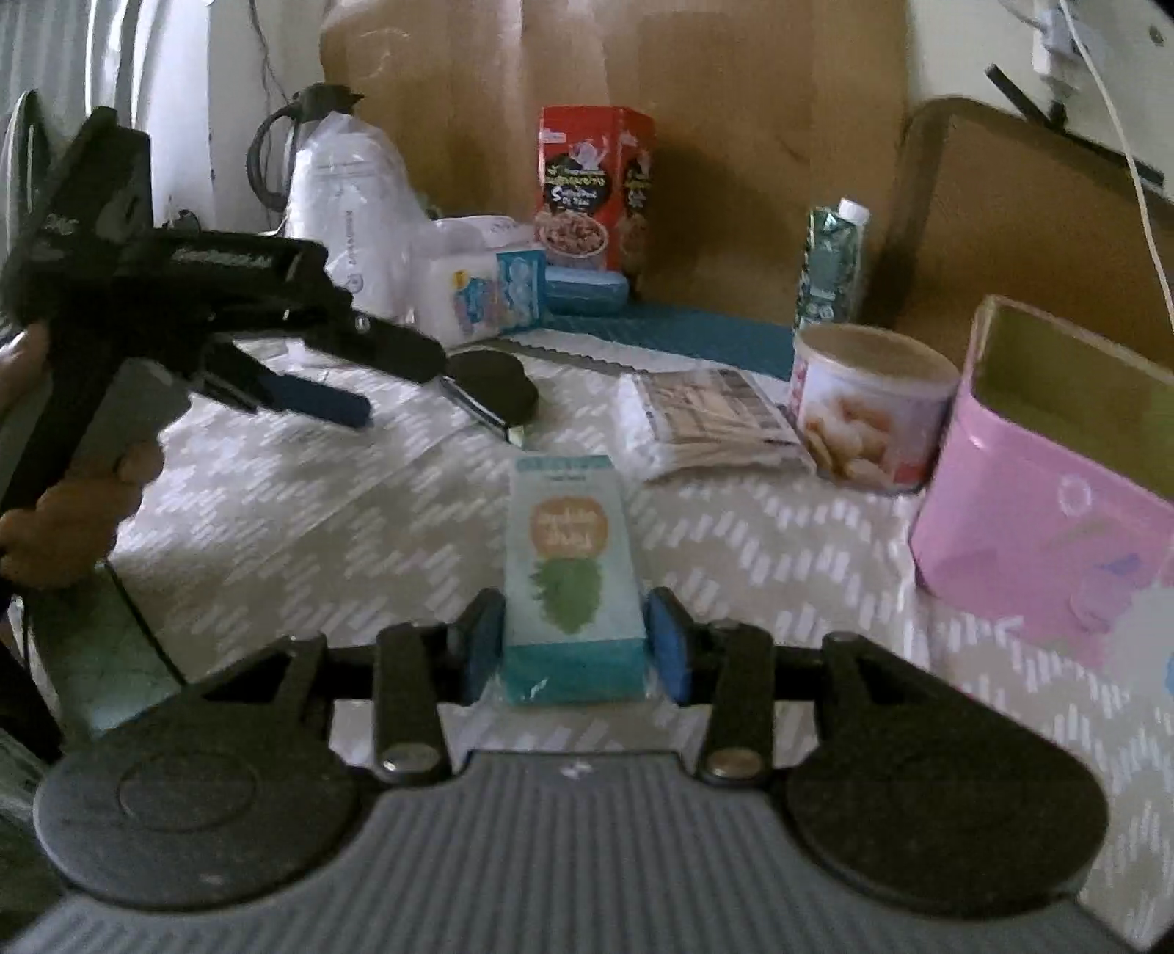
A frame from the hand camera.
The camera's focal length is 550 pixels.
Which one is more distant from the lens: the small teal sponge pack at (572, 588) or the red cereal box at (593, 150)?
That's the red cereal box.
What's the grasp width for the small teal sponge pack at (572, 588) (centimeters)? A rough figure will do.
3 cm wide.
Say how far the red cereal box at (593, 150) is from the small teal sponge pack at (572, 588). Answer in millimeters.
Somewhere around 421 mm.
